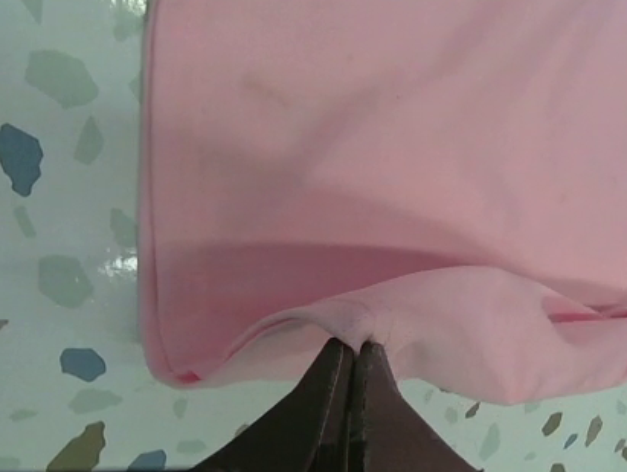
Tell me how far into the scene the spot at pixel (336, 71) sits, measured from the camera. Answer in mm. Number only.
223
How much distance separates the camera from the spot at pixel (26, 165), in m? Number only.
0.196
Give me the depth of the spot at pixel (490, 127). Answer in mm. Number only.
252
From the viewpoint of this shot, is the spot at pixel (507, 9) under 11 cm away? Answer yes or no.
no
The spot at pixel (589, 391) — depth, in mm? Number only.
319
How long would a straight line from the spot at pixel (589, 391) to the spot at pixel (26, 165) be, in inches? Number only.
11.6
